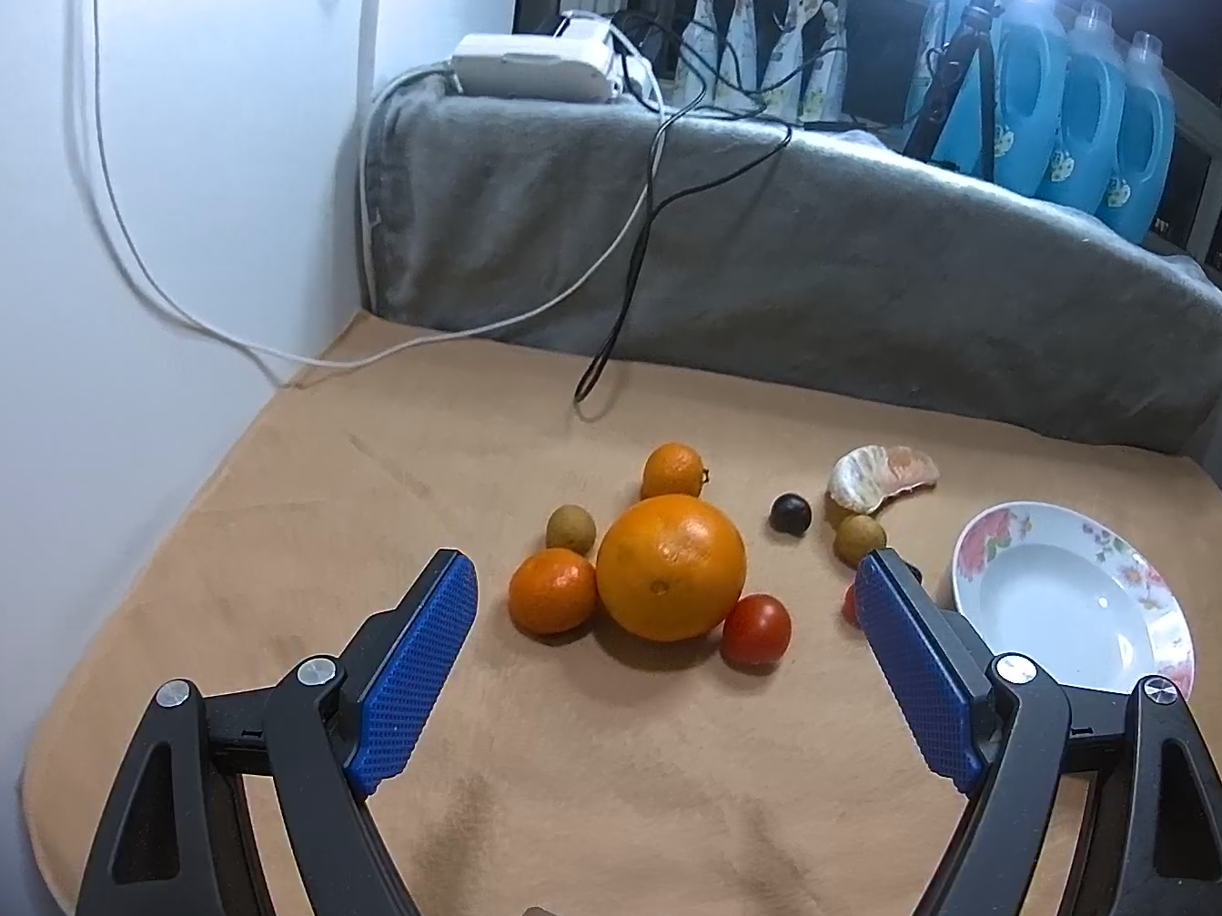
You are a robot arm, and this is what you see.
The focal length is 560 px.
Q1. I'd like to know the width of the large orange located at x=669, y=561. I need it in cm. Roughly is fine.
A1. Approximately 6 cm.

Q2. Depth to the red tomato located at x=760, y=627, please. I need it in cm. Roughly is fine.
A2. Approximately 22 cm.

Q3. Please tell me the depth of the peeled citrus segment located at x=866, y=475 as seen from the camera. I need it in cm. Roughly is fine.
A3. Approximately 32 cm.

